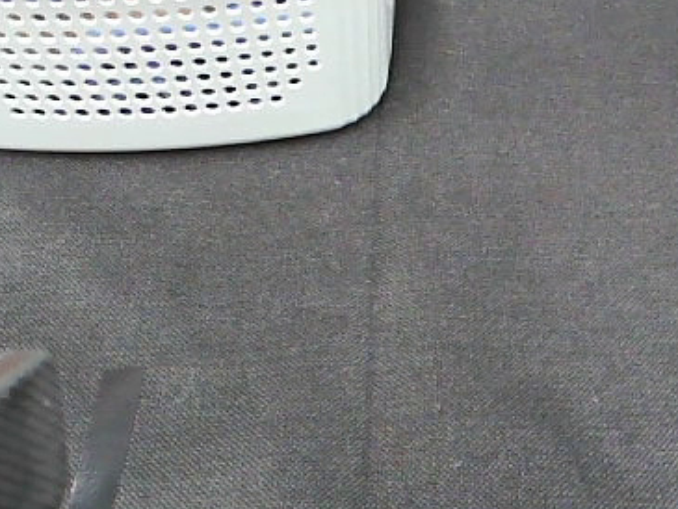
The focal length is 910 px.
1. Which is farther from the spot the photo was taken from, point column 352, row 127 or point column 15, row 496?
Point column 352, row 127.
2. At what distance from the camera does point column 260, row 207 appear?
About 17.6 in.
3. What is the true 3D distance from point column 502, row 381 to point column 352, row 127?
About 6.4 in.
4. How much farther away does point column 8, row 140 sit than point column 522, row 502?
About 4.9 in.
5. what is distance between point column 543, row 288 and point column 260, row 207
About 5.6 in.
6. Give me the depth of point column 543, row 288.
About 15.7 in.
7. Say how far point column 15, row 496 is from point column 522, row 502.
About 10.6 in.
8. Work out how far point column 502, row 381 is from the camera's viewpoint.
About 14.8 in.
